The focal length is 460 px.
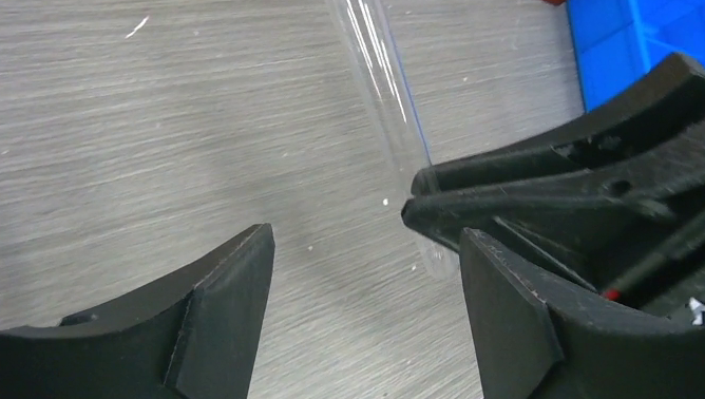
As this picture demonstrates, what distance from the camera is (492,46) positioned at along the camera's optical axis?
1.652 feet

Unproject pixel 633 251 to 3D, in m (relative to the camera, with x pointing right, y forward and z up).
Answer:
(0.104, 0.163, -0.019)

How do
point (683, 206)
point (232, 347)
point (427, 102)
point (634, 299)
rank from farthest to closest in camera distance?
point (427, 102)
point (634, 299)
point (683, 206)
point (232, 347)

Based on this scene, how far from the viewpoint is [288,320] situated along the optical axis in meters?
0.346

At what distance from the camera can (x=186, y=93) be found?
0.352m

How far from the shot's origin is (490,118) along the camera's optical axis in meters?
0.478

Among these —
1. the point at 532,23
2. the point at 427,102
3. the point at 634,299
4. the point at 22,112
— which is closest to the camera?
the point at 634,299

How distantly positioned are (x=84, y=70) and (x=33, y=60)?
31 millimetres

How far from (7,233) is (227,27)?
0.216m

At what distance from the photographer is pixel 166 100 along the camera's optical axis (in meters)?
0.345

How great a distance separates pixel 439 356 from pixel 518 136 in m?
0.249

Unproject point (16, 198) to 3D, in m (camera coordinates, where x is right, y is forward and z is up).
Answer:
(-0.211, 0.294, 0.001)

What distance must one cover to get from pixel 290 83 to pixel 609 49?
38.3 cm

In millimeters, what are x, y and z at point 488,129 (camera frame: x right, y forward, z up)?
(144, 472, 74)

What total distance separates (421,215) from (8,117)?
0.283 meters

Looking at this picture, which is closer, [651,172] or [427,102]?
[651,172]

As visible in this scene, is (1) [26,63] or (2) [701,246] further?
(1) [26,63]

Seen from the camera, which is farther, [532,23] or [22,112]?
[532,23]

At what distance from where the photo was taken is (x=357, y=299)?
372mm

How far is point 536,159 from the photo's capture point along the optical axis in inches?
7.39

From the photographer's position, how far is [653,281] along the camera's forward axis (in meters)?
0.165

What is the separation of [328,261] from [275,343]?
2.89 inches

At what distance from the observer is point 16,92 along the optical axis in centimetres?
30.7
